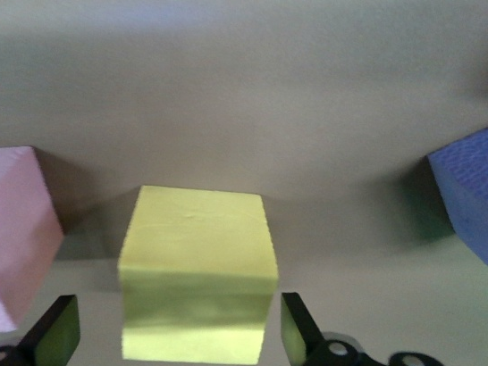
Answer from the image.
Operator: If this photo were flipped upside down, would the yellow block located at (195, 265) appear below the purple cube located at (466, 189)?
(A) yes (B) no
Robot: B
Operator: A lid slides in horizontally and hides the yellow block located at (195, 265) only after hiding the purple cube located at (466, 189). From which side of the image does it enter: right or left?
(A) left (B) right
Robot: B
Operator: Which edge of the image, left or right, should be trimmed inward to remove the yellow block located at (195, 265) while keeping the purple cube located at (466, 189)?
(A) left (B) right
Robot: A
Operator: In a top-to-bottom list of what's in the photo, would the purple cube located at (466, 189) be placed after the yellow block located at (195, 265)?
(A) yes (B) no
Robot: B
